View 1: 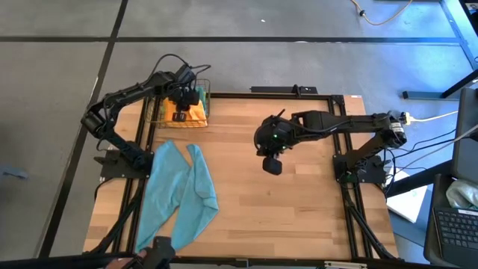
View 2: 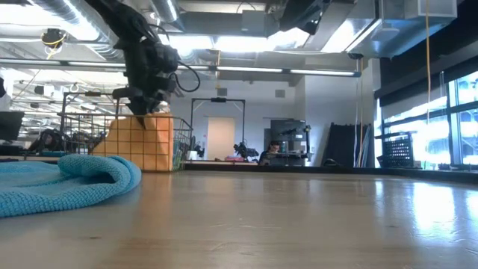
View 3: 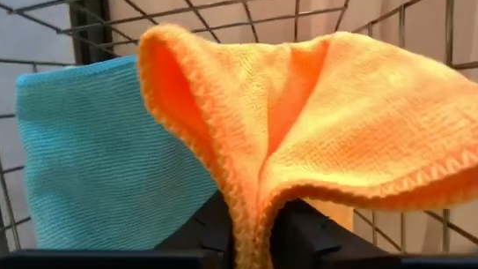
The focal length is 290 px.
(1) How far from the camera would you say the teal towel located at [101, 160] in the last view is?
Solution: Around 5.5in
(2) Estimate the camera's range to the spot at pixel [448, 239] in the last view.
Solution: Around 7.6in
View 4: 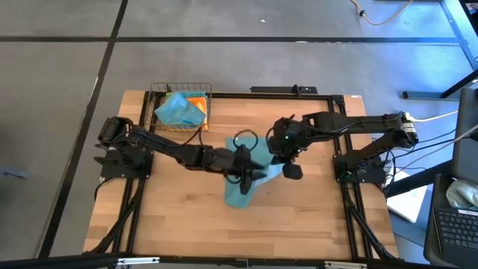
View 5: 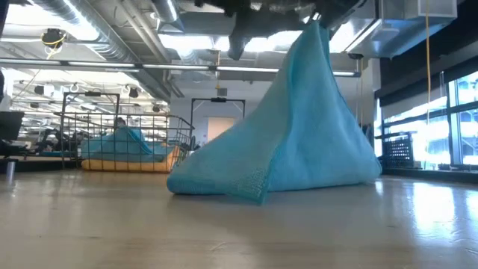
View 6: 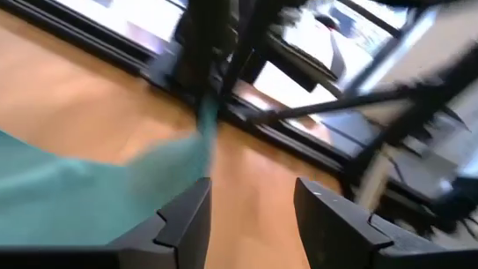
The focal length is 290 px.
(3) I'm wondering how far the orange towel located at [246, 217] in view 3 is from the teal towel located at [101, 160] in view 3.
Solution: Around 3.7in
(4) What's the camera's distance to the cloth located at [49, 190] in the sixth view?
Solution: Around 11.0in
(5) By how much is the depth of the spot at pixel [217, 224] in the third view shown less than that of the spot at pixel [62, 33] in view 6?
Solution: 15.5in
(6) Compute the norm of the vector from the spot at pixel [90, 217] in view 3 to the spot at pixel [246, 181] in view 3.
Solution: Around 3.9in
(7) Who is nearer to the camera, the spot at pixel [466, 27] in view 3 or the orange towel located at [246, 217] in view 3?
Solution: The orange towel located at [246, 217] in view 3
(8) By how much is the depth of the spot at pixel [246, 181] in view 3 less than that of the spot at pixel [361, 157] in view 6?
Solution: 17.8in
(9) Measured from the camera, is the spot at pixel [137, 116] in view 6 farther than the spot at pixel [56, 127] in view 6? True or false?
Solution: True
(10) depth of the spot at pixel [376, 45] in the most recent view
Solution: Around 121.3in
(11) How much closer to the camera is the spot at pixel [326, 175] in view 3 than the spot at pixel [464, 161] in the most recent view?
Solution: 116.4in
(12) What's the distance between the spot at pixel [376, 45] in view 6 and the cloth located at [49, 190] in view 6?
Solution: Around 133.5in
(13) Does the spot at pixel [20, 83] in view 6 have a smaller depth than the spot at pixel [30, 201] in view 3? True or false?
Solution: False
